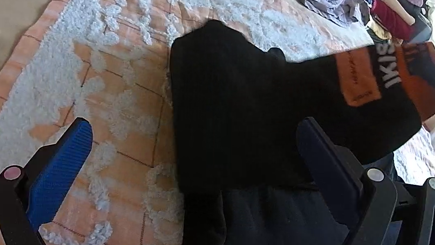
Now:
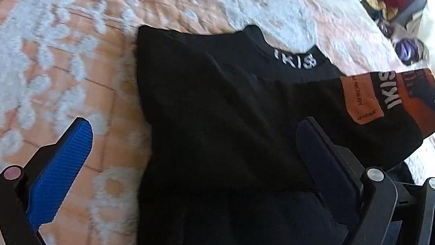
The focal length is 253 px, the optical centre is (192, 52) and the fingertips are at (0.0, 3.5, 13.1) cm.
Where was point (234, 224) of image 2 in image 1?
[263, 215]
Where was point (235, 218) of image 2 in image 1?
[263, 210]
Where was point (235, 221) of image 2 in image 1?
[263, 213]
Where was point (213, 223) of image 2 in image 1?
[246, 213]
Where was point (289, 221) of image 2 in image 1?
[304, 216]
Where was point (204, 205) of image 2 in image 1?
[239, 198]
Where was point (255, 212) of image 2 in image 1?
[279, 206]
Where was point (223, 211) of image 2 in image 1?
[254, 202]
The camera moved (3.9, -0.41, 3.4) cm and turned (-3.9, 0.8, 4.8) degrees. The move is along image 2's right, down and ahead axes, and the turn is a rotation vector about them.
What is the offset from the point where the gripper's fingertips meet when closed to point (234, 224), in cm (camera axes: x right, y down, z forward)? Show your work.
Same point in image 1: (263, 215)
Lens distortion: noticeable, but triangulation still works here
Without the rotation = (263, 215) rotated by (3.9, -0.8, -4.8) degrees = (269, 185)
Disparity in y = 185 - 224 = -39 px
Pixels from centre = 185 - 52 = 133 px
Depth = (focal length * move down - pixels from centre * move ahead) / disparity = (253 * (-0.41) - 133 * 3.4) / (-39) = (-103.73 - 452.2) / (-39) = -555.93 / (-39) = 14.3 cm
Right of the camera ~ 2.9 cm
Down from the camera ~ 11.9 cm
Offset = (right, down, depth) - fingertips = (2.9, 11.9, 14.3) - (0.0, 3.5, 13.1) = (2.9, 8.4, 1.2) cm
Would the fingertips close on that exact spot? no
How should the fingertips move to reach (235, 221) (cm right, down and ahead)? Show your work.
Same point in image 1: (263, 213)
Lens distortion: noticeable, but triangulation still works here
Without the rotation = (263, 213) rotated by (3.9, -0.8, -4.8) degrees = (268, 183)
Disparity in y = 183 - 221 = -38 px
Pixels from centre = 183 - 52 = 131 px
Depth = (focal length * move down - pixels from centre * move ahead) / disparity = (253 * (-0.41) - 131 * 3.4) / (-38) = (-103.73 - 445.4) / (-38) = -549.13 / (-38) = 14.5 cm
Right of the camera ~ 2.9 cm
Down from the camera ~ 11.8 cm
Offset = (right, down, depth) - fingertips = (2.9, 11.8, 14.5) - (0.0, 3.5, 13.1) = (2.9, 8.3, 1.4) cm
Would the fingertips close on that exact spot? no
